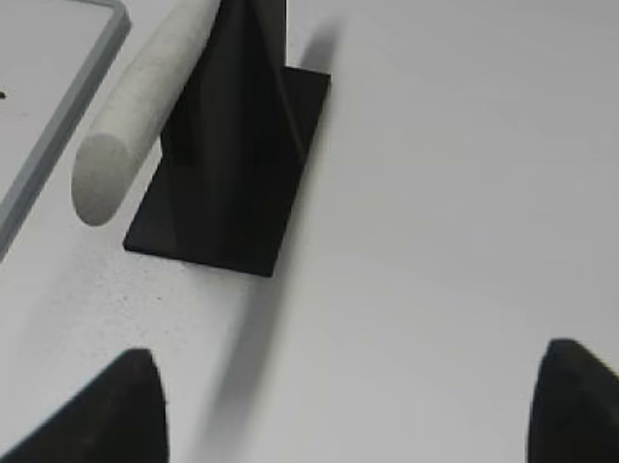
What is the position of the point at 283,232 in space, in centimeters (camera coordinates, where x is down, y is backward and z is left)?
(0.0, -43.3, 1.4)

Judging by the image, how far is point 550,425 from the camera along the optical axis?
10.9cm

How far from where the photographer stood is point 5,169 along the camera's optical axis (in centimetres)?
44.7

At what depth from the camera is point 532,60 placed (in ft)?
1.73

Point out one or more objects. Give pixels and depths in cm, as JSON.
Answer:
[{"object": "knife", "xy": [144, 91], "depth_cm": 28.3}]

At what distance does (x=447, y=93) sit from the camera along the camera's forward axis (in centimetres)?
50.6

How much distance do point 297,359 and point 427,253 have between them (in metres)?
0.09

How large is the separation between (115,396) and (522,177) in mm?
395

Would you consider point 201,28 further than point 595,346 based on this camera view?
No

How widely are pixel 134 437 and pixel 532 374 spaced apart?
0.32m

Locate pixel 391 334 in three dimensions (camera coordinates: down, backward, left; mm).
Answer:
(51, -398, -40)

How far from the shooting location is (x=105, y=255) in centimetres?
42.2

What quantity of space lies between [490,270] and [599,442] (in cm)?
33.8

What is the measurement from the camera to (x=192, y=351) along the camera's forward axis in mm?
389

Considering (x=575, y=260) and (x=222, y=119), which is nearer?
(x=222, y=119)

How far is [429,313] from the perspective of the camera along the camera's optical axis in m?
0.41

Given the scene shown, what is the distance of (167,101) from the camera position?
0.965ft

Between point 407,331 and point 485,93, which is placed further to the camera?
point 485,93
